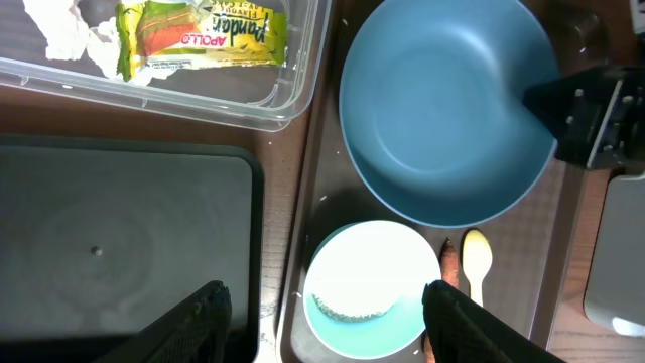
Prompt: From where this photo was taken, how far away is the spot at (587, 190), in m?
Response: 0.364 m.

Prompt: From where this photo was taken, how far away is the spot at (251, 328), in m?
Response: 0.299 m.

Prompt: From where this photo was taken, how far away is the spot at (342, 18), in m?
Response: 0.289 m.

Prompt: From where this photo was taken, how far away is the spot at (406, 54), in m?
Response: 0.303 m.

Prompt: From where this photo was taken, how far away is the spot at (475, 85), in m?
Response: 0.318 m.

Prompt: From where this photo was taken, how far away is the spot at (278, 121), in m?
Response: 0.287 m.

